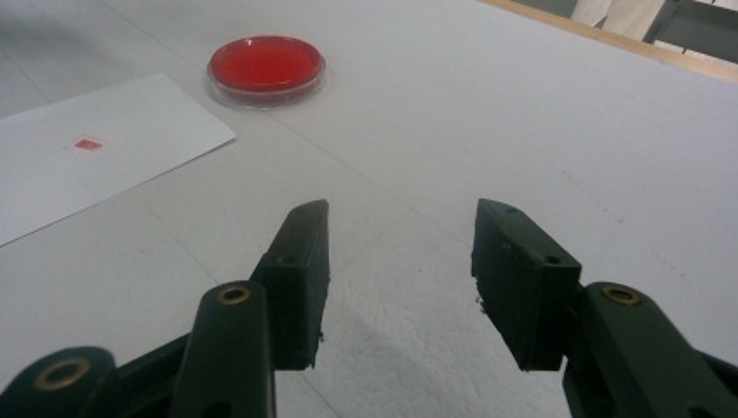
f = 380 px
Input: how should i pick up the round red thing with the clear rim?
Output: grip it gently by its sides and keep it level, in case whatever's inside spills or the clear part cracks.
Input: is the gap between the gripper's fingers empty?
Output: yes, there's nothing held between the fingers.
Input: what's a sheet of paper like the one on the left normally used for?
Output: it's normally used for writing or printing on.
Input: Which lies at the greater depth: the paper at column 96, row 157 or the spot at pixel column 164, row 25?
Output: spot at pixel column 164, row 25
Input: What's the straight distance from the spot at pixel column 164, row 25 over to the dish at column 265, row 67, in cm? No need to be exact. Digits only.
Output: 14
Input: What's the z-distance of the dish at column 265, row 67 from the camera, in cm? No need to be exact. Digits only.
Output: 26
